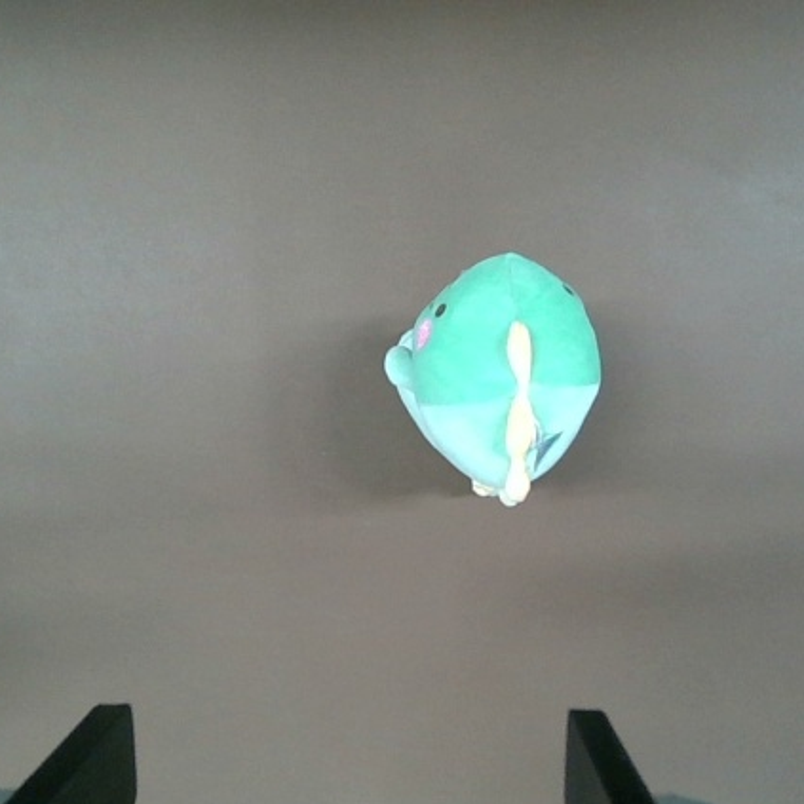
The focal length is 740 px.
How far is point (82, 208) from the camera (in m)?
0.53
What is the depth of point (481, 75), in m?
0.51
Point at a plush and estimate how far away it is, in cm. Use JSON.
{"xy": [497, 371], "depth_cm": 36.9}
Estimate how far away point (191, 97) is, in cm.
51.8
